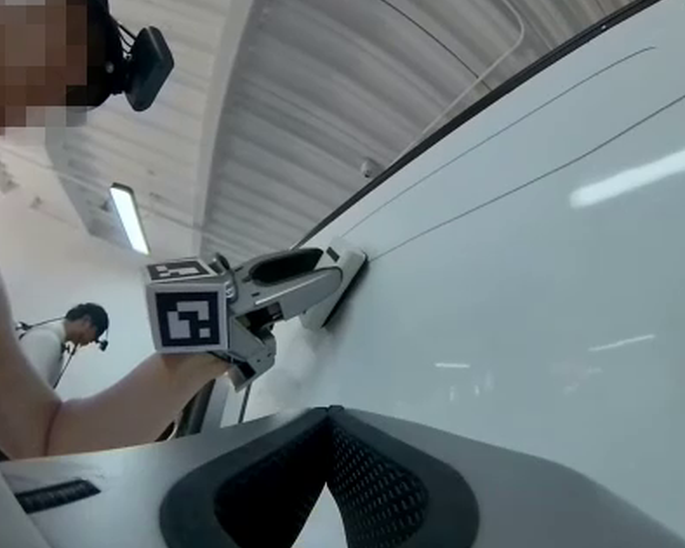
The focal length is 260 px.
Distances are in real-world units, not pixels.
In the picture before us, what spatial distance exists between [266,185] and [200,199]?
62.1cm

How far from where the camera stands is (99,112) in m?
1.502

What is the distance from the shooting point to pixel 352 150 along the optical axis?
5.955 feet

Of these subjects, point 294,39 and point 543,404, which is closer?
point 543,404

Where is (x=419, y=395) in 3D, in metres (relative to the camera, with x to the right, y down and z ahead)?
(0.064, 0.100, 0.203)

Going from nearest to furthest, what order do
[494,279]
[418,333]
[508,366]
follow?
[508,366] → [494,279] → [418,333]

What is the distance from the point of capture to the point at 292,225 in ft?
8.724

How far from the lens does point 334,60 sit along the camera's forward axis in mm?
1256

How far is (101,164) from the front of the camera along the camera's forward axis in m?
2.017

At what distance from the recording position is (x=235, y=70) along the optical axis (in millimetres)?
1272

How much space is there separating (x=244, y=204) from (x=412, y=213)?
2.460m

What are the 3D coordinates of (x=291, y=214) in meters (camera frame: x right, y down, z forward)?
(-0.504, -0.585, 2.514)

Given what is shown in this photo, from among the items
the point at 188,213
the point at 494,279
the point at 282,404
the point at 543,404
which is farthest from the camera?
the point at 188,213

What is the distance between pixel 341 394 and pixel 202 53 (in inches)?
78.17

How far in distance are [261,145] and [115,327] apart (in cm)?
314.8

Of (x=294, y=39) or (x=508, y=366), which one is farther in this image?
(x=294, y=39)

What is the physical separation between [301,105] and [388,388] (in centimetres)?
180.0

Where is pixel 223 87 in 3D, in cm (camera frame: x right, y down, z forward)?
(-66.7, -106.4, 121.6)

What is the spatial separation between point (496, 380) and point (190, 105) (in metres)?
2.250

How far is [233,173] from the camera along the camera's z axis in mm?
2094

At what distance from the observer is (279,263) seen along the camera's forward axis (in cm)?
32.4

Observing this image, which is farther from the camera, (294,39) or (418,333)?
(294,39)

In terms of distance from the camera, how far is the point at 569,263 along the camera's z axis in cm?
14.7
